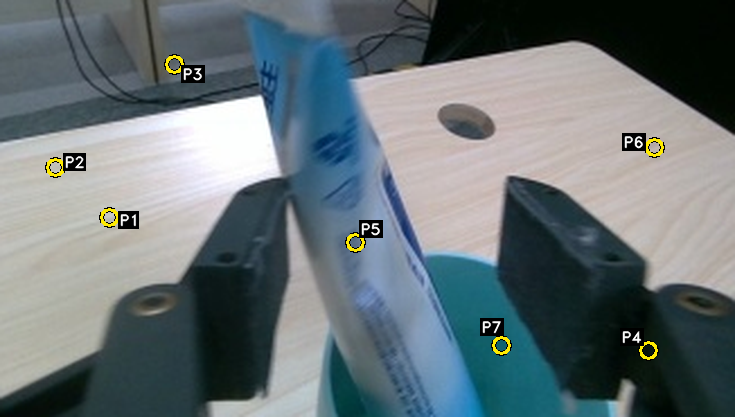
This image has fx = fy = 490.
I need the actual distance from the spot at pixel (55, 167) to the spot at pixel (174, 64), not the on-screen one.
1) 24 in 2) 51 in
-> 2
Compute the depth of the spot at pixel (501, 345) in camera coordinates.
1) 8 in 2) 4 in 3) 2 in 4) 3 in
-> 1
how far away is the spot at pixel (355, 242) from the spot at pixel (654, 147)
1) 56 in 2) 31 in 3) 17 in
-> 3
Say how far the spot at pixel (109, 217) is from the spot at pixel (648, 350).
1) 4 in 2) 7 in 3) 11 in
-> 3
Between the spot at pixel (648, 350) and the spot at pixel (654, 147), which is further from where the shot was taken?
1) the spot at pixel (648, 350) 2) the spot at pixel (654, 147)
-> 2
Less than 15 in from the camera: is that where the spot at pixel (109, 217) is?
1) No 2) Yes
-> 2
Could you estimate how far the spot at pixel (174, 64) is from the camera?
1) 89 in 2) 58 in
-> 2
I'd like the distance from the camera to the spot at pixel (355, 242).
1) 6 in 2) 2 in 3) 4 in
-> 3
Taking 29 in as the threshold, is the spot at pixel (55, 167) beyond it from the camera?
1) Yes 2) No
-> 2
